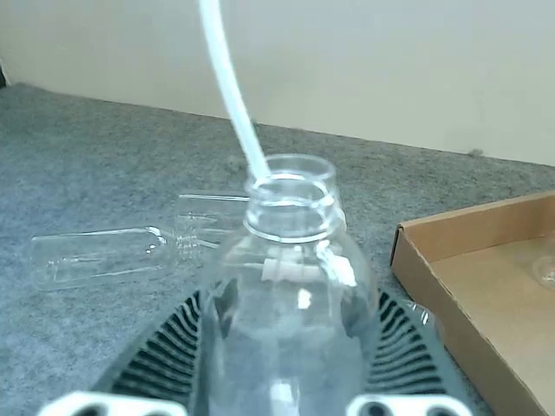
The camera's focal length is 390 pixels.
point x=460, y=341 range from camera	21.9 cm
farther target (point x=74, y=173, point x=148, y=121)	Point x=148, y=121
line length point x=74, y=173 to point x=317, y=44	30.0 cm
